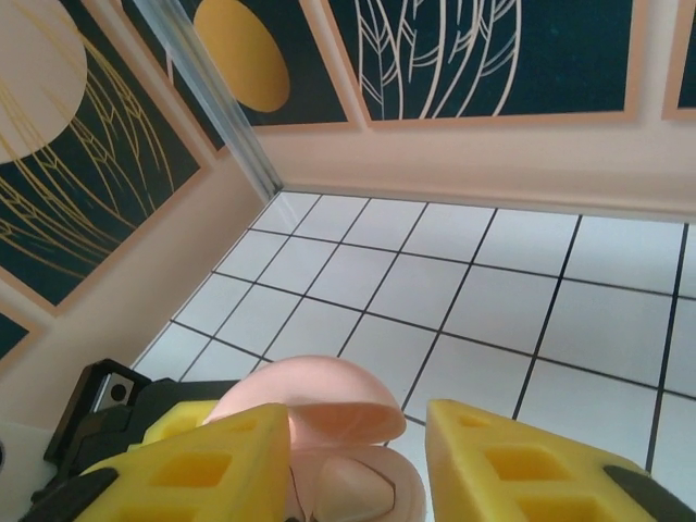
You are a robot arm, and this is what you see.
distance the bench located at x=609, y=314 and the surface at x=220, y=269 54.6 centimeters
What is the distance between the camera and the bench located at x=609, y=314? 41.1 centimeters
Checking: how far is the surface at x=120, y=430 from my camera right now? 12.5 centimeters
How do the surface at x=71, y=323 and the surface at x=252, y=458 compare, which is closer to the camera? the surface at x=252, y=458
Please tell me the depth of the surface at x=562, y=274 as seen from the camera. 45.9 centimeters
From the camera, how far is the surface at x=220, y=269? 70.1 centimeters
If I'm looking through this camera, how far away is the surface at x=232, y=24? 60.3 centimeters
